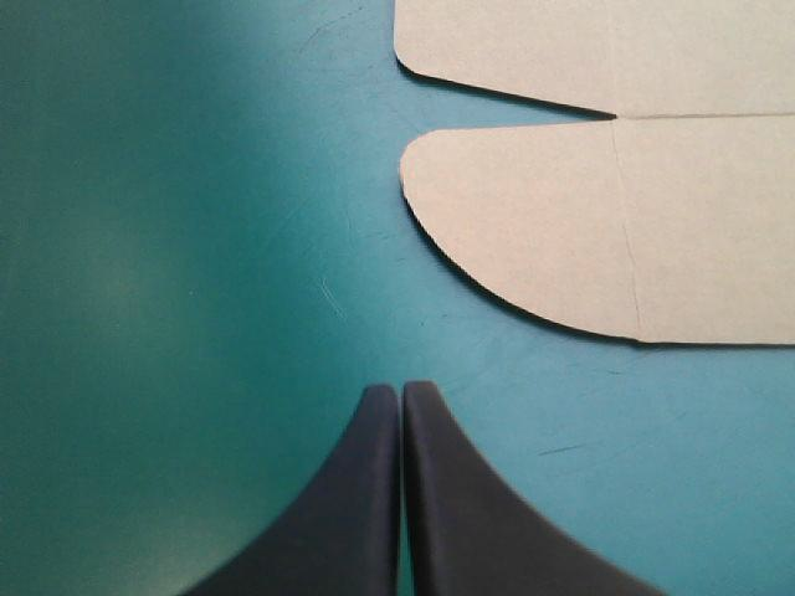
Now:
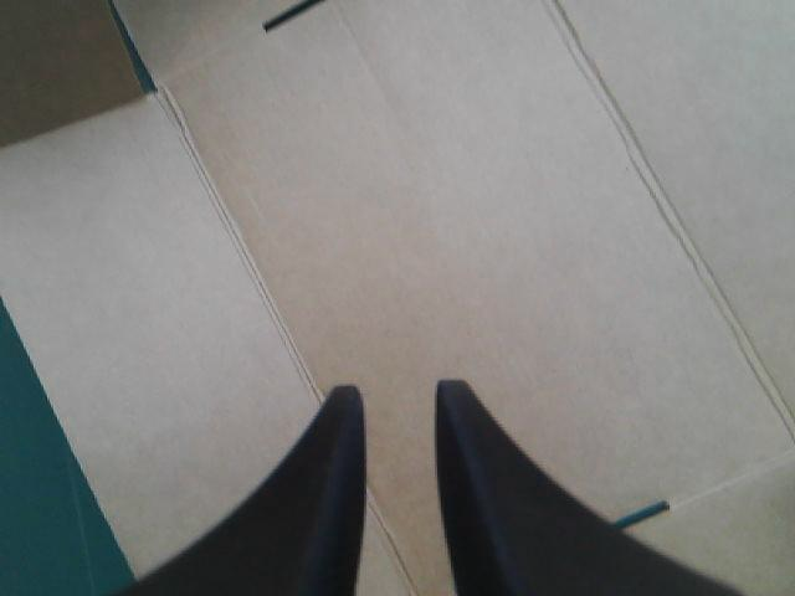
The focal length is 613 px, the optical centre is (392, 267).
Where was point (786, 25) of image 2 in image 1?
out of view
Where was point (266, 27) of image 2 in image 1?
out of view
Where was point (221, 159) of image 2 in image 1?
out of view
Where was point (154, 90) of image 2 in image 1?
out of view
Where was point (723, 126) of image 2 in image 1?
out of view
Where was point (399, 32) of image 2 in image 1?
out of view
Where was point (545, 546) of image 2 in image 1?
on the gripper
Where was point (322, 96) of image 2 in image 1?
out of view
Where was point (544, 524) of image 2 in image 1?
on the gripper
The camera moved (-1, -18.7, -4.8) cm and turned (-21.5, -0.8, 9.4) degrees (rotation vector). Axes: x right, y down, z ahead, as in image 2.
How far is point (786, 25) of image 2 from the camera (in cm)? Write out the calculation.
Match in image 1: out of view, so can't triangulate
Depth by eye ≈ 26.3 cm
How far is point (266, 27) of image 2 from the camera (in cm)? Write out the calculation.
Match in image 1: out of view, so can't triangulate
Depth by eye ≈ 29.3 cm
